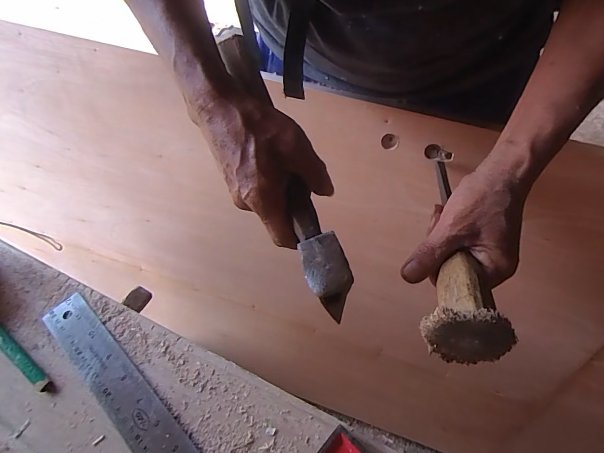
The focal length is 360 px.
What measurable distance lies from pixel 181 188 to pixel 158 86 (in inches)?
6.79

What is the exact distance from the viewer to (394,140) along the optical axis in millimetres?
466

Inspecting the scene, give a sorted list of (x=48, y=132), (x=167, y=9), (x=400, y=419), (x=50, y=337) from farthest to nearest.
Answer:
(x=400, y=419), (x=48, y=132), (x=50, y=337), (x=167, y=9)

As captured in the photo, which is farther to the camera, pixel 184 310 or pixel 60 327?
pixel 184 310

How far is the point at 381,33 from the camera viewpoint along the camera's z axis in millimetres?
311

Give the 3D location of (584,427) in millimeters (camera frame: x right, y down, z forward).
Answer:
(498, 354, 601)

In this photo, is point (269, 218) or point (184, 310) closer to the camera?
point (269, 218)

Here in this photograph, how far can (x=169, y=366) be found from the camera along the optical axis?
319 millimetres

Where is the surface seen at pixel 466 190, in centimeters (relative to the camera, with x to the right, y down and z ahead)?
(13.8, -3.0, 29.1)

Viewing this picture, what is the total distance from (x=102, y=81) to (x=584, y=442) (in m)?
1.026

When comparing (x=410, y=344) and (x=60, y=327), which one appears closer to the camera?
(x=60, y=327)

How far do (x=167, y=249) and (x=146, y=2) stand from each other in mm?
514

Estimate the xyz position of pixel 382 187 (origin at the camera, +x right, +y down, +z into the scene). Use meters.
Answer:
(0.118, -0.057, 0.515)

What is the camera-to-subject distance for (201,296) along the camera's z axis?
79.9 cm

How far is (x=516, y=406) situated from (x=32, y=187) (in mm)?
1066

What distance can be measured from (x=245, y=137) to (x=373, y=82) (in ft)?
0.627

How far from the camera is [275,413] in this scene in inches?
11.61

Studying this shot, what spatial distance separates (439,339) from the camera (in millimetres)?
239

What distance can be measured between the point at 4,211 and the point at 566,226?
1.130m

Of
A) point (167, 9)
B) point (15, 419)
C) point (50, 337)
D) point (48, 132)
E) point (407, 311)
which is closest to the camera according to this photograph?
point (167, 9)

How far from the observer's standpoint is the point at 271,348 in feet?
2.651

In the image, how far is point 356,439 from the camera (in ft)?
0.909

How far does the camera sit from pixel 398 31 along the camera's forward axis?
303 mm
